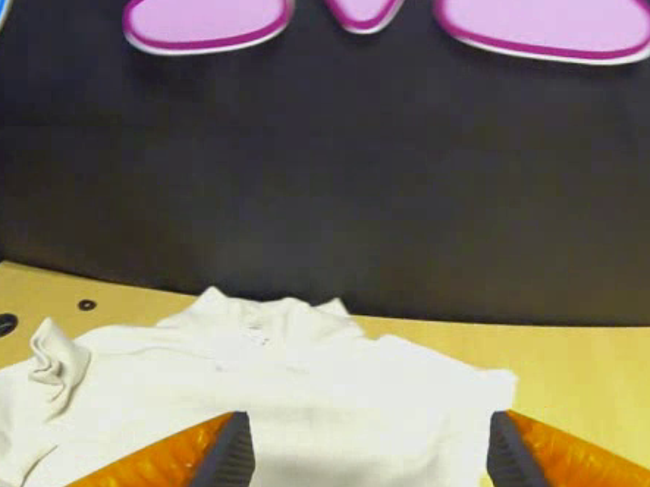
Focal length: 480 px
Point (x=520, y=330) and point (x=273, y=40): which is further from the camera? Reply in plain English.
Depth comparison of point (x=520, y=330) and point (x=273, y=40): the farther is point (x=520, y=330).
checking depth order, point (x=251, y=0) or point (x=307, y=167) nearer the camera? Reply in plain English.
Depth-wise, of point (x=251, y=0) and point (x=307, y=167), the nearer is point (x=251, y=0).
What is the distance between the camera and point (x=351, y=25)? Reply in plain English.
The depth of point (x=351, y=25) is 26.6 cm.
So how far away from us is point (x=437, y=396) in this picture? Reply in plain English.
The camera's distance to point (x=437, y=396) comes out to 38.3 cm.
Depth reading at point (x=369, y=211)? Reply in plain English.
Point (x=369, y=211) lies at roughly 38.6 cm from the camera.
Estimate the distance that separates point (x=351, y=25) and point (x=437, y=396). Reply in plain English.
The straight-line distance between point (x=351, y=25) and point (x=437, y=396) is 34.0 cm.
